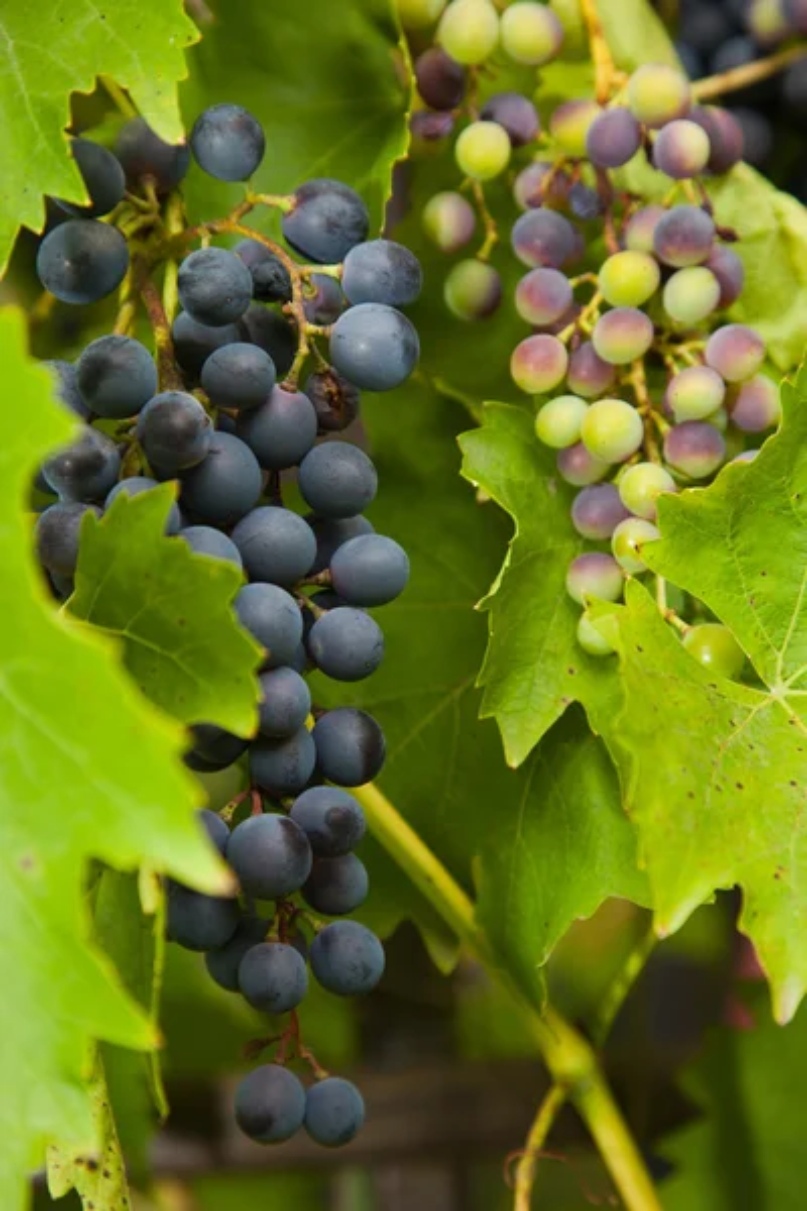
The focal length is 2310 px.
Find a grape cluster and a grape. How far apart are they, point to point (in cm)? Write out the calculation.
Grape cluster: at (247, 525), depth ≈ 37.9 cm
Grape: at (81, 261), depth ≈ 39.2 cm
Gap in the image plane ≈ 5.4 cm
Depth gap = 39.2 − 37.9 = 1.3 cm
Distance = √(gap in the image plane² + depth gap²) = √(5.4² + 1.3²) = 5.6 cm
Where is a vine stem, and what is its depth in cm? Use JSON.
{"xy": [543, 1026], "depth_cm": 48.3}
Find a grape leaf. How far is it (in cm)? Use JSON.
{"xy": [168, 614], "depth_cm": 35.6}
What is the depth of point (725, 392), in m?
0.441
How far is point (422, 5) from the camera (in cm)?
46.1
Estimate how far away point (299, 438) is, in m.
0.389
